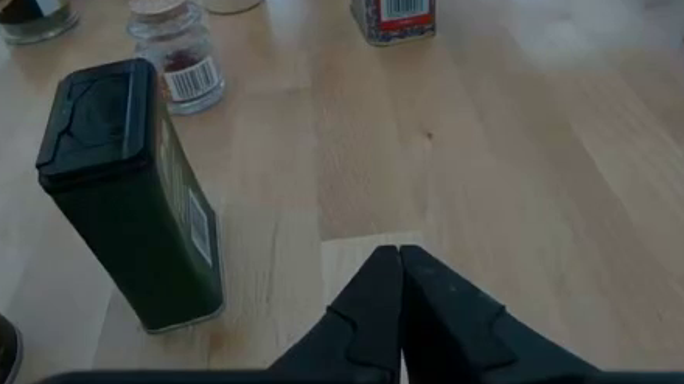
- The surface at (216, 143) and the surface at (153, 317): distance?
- 0.109 metres.
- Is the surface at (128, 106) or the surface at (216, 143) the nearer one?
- The surface at (128, 106).
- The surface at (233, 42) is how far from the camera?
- 0.342 metres.
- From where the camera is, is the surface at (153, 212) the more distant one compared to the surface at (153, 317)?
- No.
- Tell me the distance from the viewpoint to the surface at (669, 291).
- 0.185 metres.
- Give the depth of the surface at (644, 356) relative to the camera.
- 0.170 metres.
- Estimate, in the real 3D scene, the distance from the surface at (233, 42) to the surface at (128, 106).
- 0.200 metres.
